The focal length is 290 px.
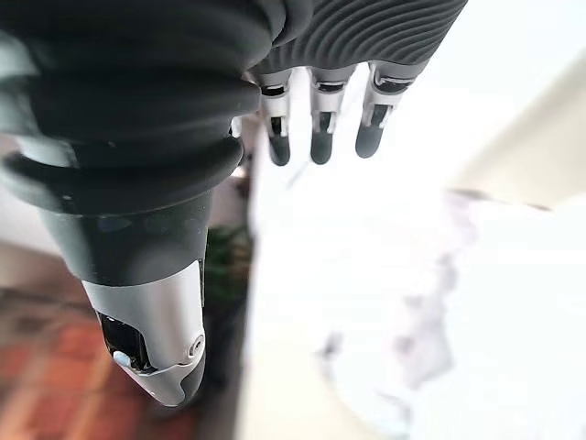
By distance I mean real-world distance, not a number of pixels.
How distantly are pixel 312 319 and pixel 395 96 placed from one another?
51.7cm

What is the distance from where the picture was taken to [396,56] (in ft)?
0.32

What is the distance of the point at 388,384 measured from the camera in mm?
403

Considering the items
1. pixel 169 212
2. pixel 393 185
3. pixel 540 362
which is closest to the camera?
pixel 169 212

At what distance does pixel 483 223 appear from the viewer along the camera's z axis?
1.169 feet

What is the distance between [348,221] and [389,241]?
0.13m

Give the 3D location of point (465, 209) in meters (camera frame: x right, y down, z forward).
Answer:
(0.245, -0.033, 0.384)

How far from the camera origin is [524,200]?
32.9 centimetres

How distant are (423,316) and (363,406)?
164 mm

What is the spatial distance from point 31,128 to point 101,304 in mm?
48

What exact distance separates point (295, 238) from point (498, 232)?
486 mm

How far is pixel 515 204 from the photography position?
335mm

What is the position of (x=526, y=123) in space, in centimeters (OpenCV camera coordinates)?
(30.1, -13.6, 35.4)

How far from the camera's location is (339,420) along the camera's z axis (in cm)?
46.5

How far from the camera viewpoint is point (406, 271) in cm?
43.4

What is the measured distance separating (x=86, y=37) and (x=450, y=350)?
41.2cm

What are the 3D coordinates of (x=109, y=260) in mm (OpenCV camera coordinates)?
(-41, 6, 69)

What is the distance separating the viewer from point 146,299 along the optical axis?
78mm

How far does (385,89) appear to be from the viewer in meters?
0.13

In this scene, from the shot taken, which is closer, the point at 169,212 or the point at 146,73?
the point at 146,73

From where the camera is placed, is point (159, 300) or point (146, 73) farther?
point (159, 300)

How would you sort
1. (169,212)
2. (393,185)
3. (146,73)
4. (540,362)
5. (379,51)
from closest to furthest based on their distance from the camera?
(146,73)
(169,212)
(379,51)
(540,362)
(393,185)
